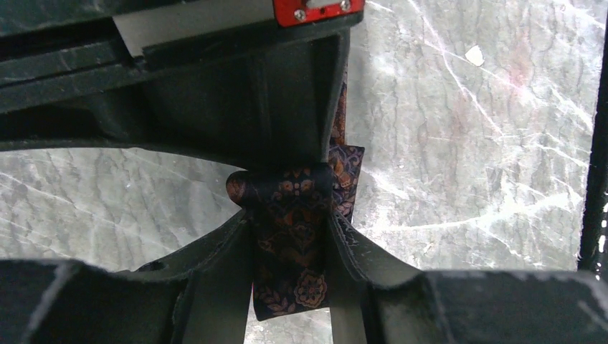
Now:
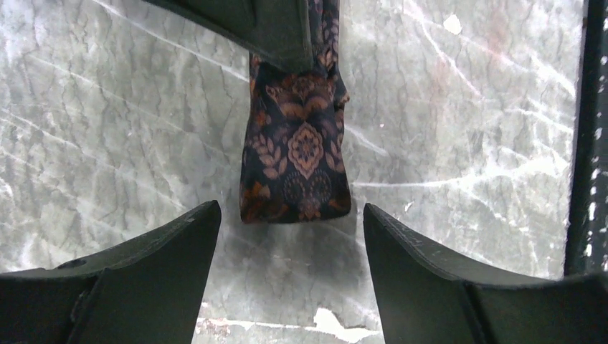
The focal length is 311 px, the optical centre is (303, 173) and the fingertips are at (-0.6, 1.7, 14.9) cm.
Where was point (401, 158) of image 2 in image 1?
[421, 200]
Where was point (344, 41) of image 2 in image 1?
[361, 77]
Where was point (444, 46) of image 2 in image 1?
[466, 80]
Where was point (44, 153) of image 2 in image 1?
[31, 210]
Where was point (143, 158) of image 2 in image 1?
[145, 211]
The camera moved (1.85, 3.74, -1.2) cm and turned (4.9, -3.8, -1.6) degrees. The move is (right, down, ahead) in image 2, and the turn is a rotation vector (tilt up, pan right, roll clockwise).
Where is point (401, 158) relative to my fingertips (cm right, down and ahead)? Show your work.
Same point in image 1: (421, 200)
Lens distortion: small
Corrected for the turn = (421, 200) rotated by (-4.9, 3.8, 1.6) degrees = (446, 232)
Shift in y = 232 - 158 = 74 px
Pixels from centre = 232 - 173 = 59 px
Depth = (focal length * move down - pixels from centre * move ahead) / shift = (311 * 3.74 - 59 * (-1.2)) / 74 = (1163.14 - (-70.8)) / 74 = 1233.94 / 74 = 16.7 cm
Right of the camera = (x - centre x) * depth / focal length = (401 - 303) * 16.7 / 311 = 5.3 cm
Down from the camera = (y - centre y) * depth / focal length = (158 - 173) * 16.7 / 311 = -0.8 cm
From the fingertips = (right, down, depth) - fingertips = (5.3, -0.8, 16.7) - (-0.6, 1.7, 14.9) = (5.9, -2.5, 1.8) cm
Between the fingers? no
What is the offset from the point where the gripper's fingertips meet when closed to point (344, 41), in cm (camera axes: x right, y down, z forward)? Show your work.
Same point in image 1: (361, 77)
Lens distortion: small
Corrected for the turn = (361, 77) rotated by (-4.9, 3.8, 1.6) degrees = (383, 106)
Shift in y = 106 - 41 = 65 px
Pixels from centre = 106 - 173 = -67 px
Depth = (focal length * move down - pixels from centre * move ahead) / shift = (311 * 3.74 - (-67) * (-1.2)) / 65 = (1163.14 - 80.4) / 65 = 1082.74 / 65 = 16.7 cm
Right of the camera = (x - centre x) * depth / focal length = (344 - 303) * 16.7 / 311 = 2.2 cm
Down from the camera = (y - centre y) * depth / focal length = (41 - 173) * 16.7 / 311 = -7.1 cm
From the fingertips = (right, down, depth) - fingertips = (2.2, -7.1, 16.7) - (-0.6, 1.7, 14.9) = (2.8, -8.8, 1.8) cm
Between the fingers? no
